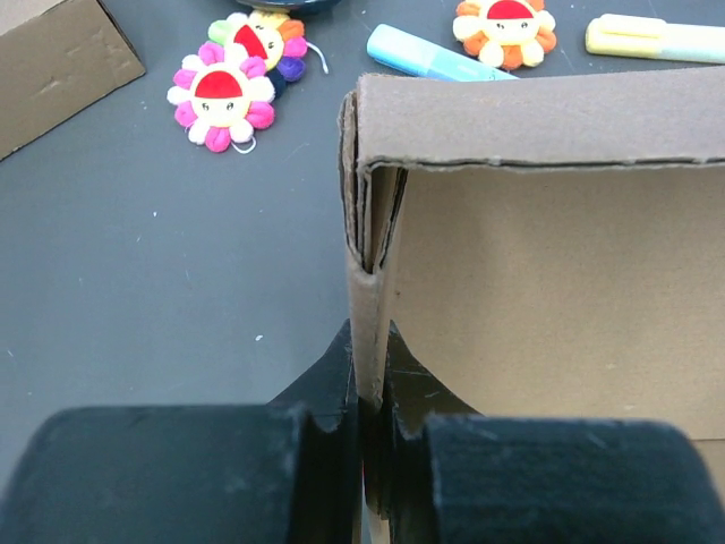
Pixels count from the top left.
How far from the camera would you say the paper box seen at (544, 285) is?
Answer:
The camera is 16.5 cm from the paper box seen at (544, 285).
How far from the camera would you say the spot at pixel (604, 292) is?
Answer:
The camera is 16.7 cm from the spot at pixel (604, 292).
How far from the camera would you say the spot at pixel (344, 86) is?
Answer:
The camera is 29.8 cm from the spot at pixel (344, 86).
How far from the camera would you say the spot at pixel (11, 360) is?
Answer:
The camera is 24.8 cm from the spot at pixel (11, 360).
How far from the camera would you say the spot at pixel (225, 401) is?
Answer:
The camera is 23.5 cm from the spot at pixel (225, 401).
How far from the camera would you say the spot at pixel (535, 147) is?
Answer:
The camera is 7.5 cm from the spot at pixel (535, 147).
